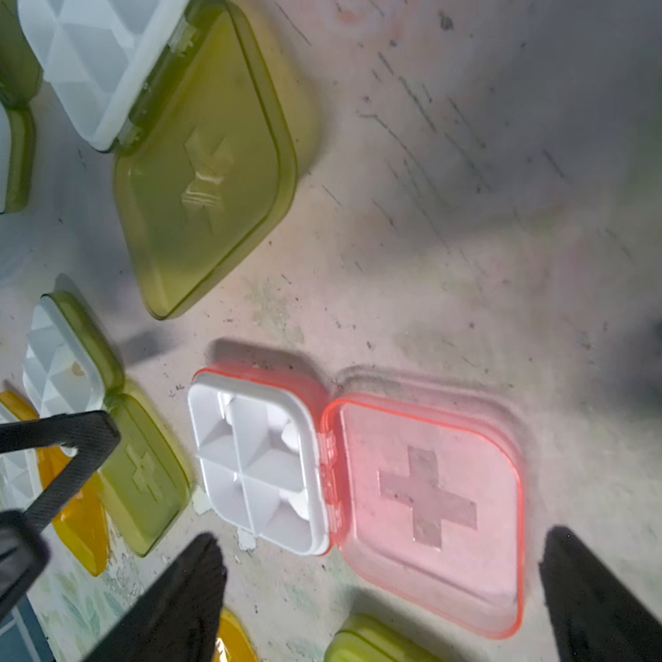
The side of the gripper that the white tray seen at (251, 420) is on is the left.
To point right at the green lid seen at (368, 648), I need to shift 0.2 cm to the left and 10.5 cm down.
Along the tool axis, the green lid seen at (368, 648) sits beyond the tool tip by 3.5 cm.
